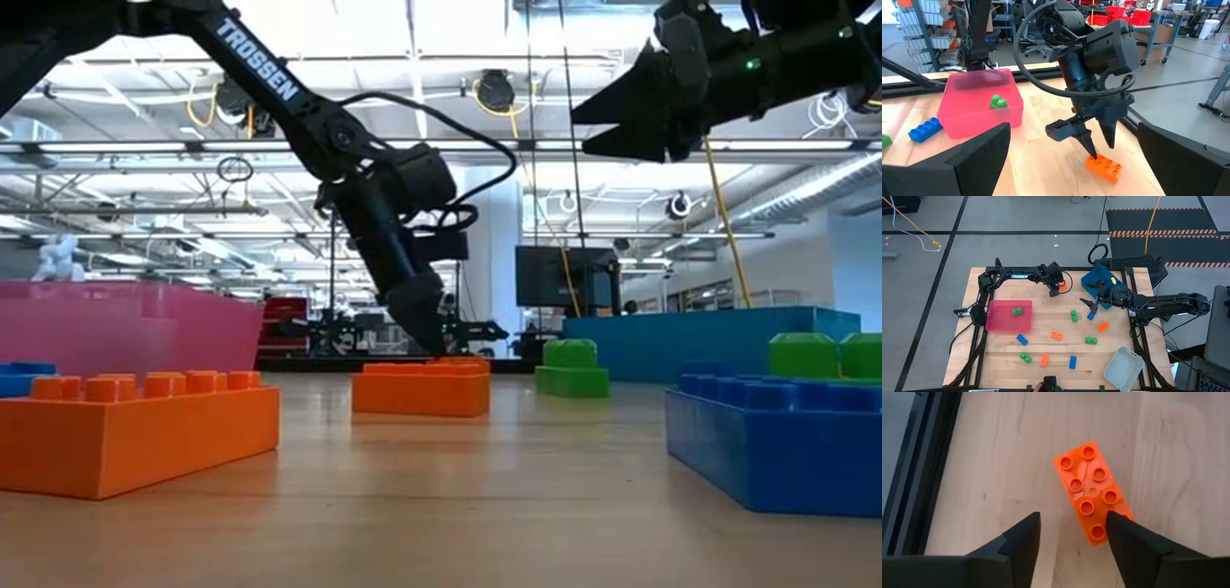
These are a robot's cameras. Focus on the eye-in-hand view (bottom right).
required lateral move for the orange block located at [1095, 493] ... Right.
